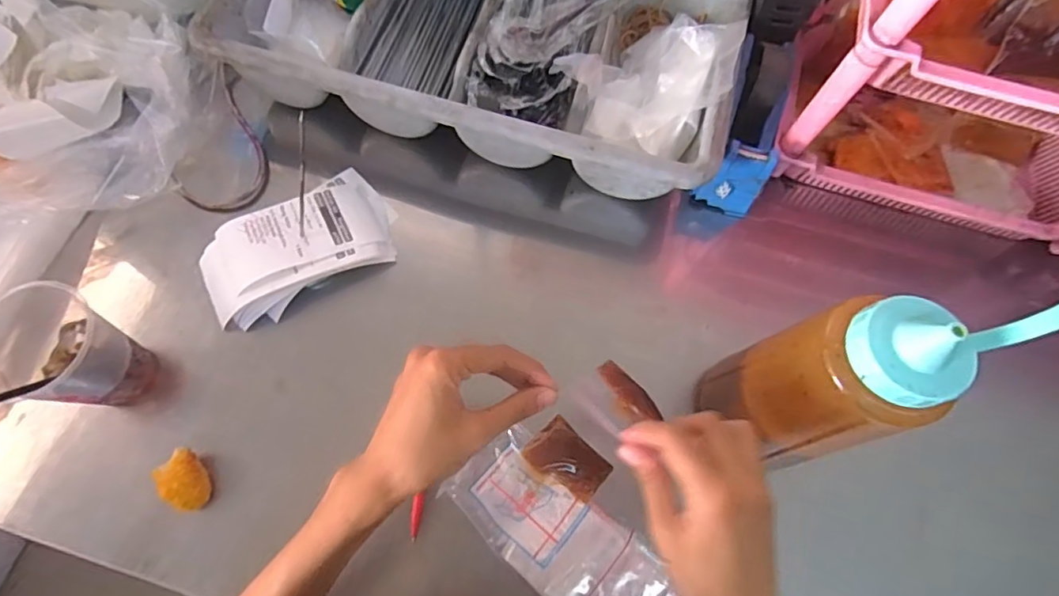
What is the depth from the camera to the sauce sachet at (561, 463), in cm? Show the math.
Opposite edges: (537, 433), (596, 491)
True size across the view: about 7.0 cm
Size in the image = sqrt((596 - 537)^2 + (491 - 433)^2) = 83 px
Focal length: about 550 px
Distance = focal length * true size / size in the image = 550 * 7.0 / 83 = 46.4 cm
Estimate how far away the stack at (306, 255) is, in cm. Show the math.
Opposite edges: (208, 293), (393, 211)
True size across the view: about 19.0 cm
Size in the image = sqrt((393 - 208)^2 + (293 - 211)^2) = 202 px
Distance = focal length * true size / size in the image = 550 * 19.0 / 202 = 51.7 cm
